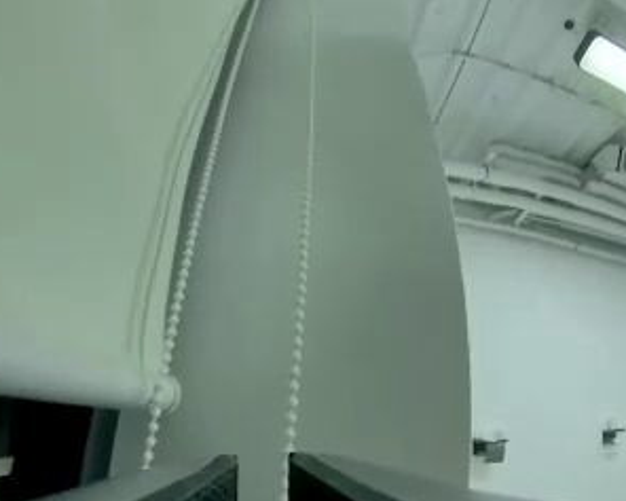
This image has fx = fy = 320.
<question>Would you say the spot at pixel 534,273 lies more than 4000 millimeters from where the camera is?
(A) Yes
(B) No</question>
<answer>(B) No</answer>
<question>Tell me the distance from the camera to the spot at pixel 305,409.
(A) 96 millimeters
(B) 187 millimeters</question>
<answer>(B) 187 millimeters</answer>
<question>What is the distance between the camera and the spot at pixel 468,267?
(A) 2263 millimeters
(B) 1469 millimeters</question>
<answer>(A) 2263 millimeters</answer>
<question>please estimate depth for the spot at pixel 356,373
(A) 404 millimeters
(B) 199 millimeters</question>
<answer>(B) 199 millimeters</answer>
